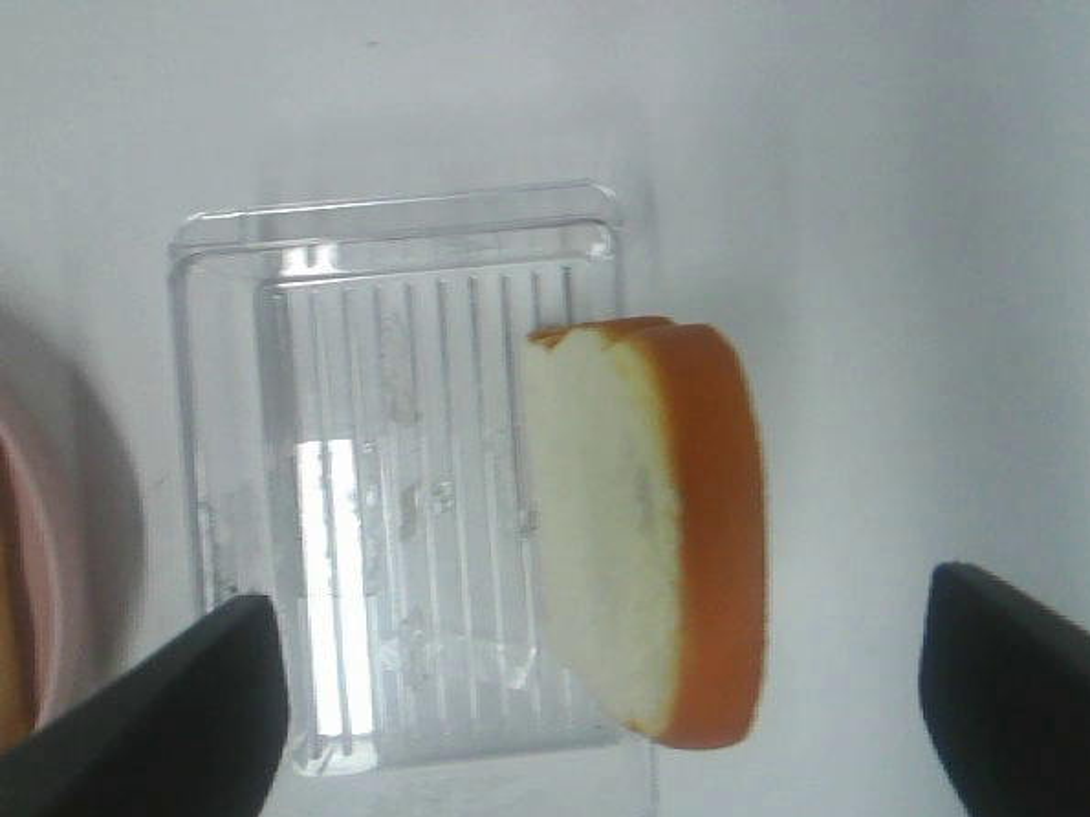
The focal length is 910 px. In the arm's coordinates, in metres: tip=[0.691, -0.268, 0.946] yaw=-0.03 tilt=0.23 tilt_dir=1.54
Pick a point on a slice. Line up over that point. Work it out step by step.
Slice: at (642, 431)
Where the gripper would land: (575, 463)
Error right in the picture ≈ 0.014 m
Error up in the picture ≈ 0.015 m
Picture right, in the arm's axes = (cos(yaw), sin(yaw)) = (cos(-0.03), sin(-0.03)) = (1.000, -0.030)
Picture up, in the arm's axes = (-sin(yaw), cos(yaw)) = (0.030, 1.000)
Move = error right × picture right + error up × picture up = 0.014 × (1.000, -0.030) + 0.015 × (0.030, 1.000) = (0.014, 0.015) m
Goal = tip + move = (0.691, -0.268) + (0.014, 0.015) = (0.705, -0.253) m
Length of the move = √(0.014² + 0.015²) = 0.021 m
Lined up already (within 0.02 m)? 0.021 ≥ 0.02, so no
